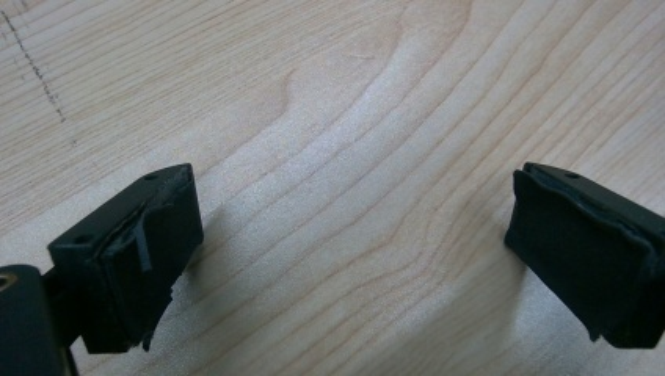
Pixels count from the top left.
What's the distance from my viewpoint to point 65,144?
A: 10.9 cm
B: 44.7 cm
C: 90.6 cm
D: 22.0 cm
A
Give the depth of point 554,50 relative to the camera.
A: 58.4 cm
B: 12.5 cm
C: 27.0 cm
B
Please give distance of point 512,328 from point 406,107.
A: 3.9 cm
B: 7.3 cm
B
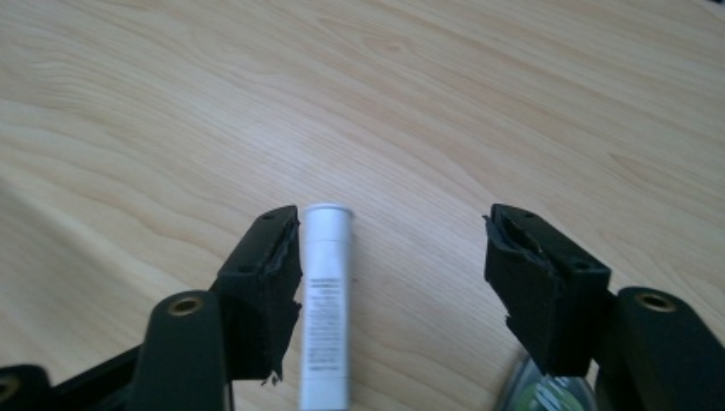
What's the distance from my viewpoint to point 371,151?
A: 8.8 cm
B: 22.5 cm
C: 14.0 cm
B
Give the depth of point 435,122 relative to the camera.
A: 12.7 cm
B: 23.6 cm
B
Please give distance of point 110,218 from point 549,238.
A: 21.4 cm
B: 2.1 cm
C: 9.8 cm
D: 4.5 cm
A
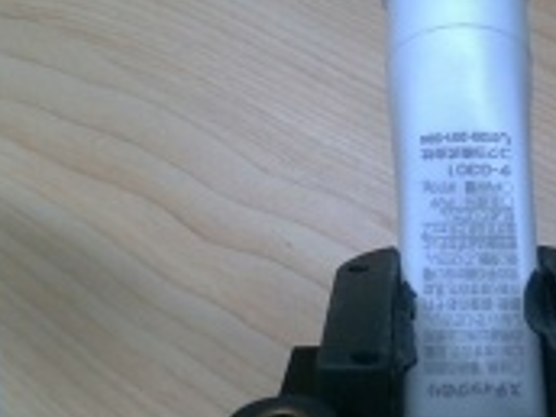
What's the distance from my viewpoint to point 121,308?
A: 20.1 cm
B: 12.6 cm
A
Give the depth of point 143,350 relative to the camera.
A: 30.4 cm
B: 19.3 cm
B
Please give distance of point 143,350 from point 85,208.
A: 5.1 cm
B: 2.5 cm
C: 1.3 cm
A
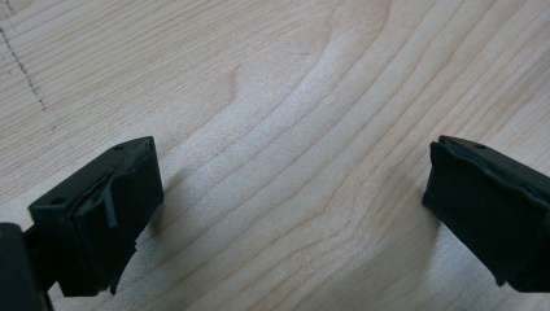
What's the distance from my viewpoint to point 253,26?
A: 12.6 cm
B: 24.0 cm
A
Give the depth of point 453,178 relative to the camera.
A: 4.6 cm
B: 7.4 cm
B
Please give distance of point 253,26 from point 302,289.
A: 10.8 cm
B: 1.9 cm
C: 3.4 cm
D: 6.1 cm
A
